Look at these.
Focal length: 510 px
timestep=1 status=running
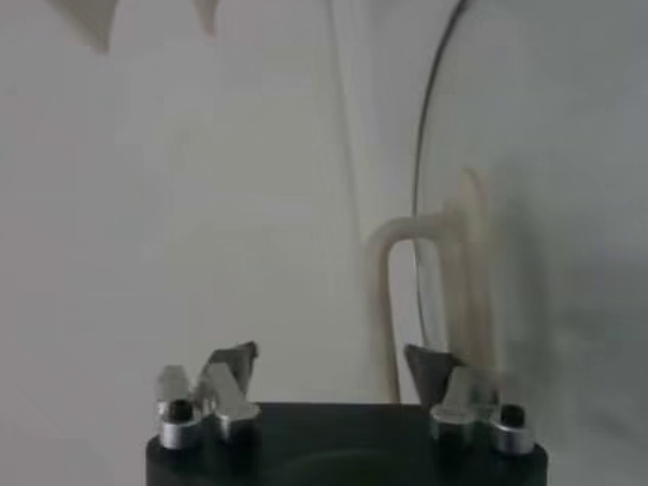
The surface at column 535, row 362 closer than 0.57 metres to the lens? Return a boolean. true
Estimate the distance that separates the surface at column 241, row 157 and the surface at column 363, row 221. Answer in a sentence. Taking depth into account, the surface at column 241, row 157 and the surface at column 363, row 221 are 0.162 metres apart.
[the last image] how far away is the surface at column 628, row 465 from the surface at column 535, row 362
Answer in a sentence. The estimated distance from the surface at column 628, row 465 to the surface at column 535, row 362 is 0.067 metres.
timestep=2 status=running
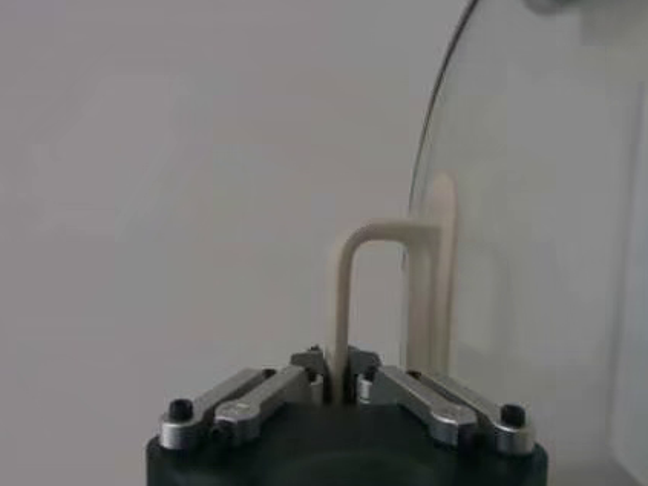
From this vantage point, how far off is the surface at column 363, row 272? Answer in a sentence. The camera depth at the surface at column 363, row 272 is 0.625 metres.
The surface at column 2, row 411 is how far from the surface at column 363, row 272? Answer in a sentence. Taking depth into account, the surface at column 363, row 272 and the surface at column 2, row 411 are 0.522 metres apart.
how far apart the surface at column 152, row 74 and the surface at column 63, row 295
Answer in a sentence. The distance from the surface at column 152, row 74 to the surface at column 63, row 295 is 0.303 metres.
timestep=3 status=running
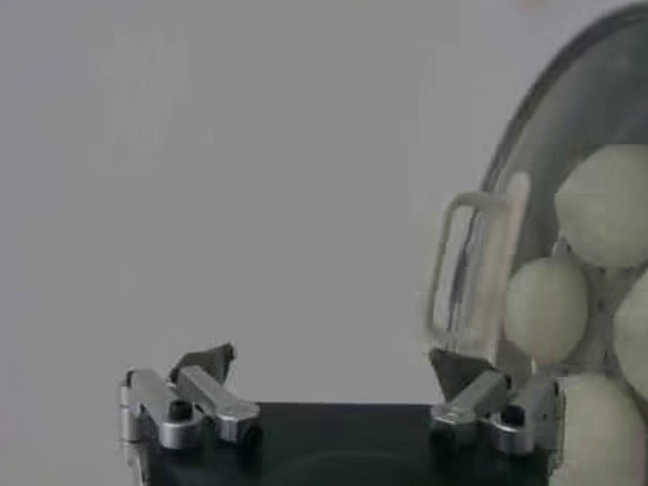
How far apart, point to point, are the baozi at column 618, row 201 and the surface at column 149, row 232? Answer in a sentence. The baozi at column 618, row 201 and the surface at column 149, row 232 are 0.510 metres apart.
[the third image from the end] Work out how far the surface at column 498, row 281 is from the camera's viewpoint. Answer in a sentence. The surface at column 498, row 281 lies at roughly 0.253 metres from the camera.
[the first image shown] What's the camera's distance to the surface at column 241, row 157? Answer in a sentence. The surface at column 241, row 157 sits 0.588 metres from the camera.
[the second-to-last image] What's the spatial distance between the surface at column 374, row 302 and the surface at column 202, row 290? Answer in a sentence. The direct distance between the surface at column 374, row 302 and the surface at column 202, row 290 works out to 0.216 metres.
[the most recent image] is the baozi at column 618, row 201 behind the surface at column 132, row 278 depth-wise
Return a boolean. false
